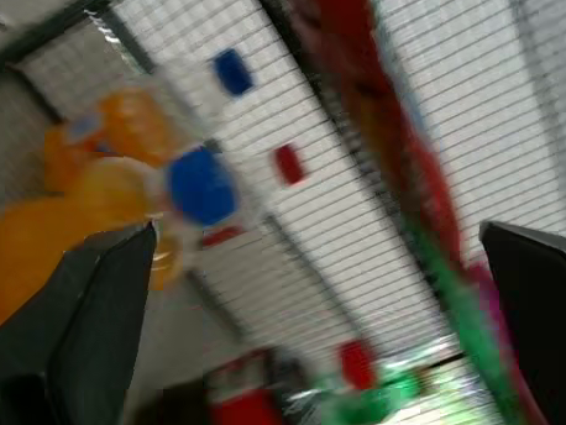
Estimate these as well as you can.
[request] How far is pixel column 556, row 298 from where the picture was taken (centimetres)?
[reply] roughly 7.9 cm
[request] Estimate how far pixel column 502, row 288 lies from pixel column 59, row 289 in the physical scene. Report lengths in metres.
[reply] roughly 0.083 m
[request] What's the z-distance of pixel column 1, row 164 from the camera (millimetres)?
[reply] roughly 296 mm
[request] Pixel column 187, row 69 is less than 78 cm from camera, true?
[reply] yes
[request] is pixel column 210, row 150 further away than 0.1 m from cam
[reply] yes
